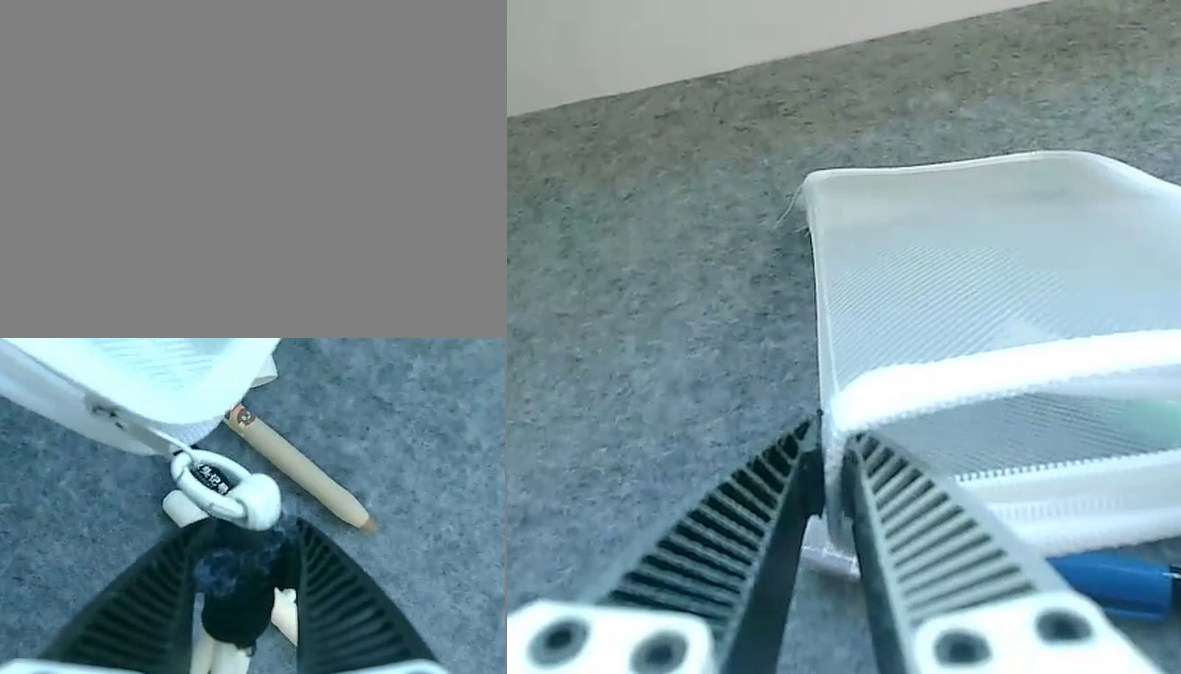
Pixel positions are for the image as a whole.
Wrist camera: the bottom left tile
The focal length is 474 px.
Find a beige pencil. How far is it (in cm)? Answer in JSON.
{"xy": [294, 462], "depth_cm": 20.1}
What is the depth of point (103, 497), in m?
0.21
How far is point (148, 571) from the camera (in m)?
0.10
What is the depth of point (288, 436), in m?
0.21
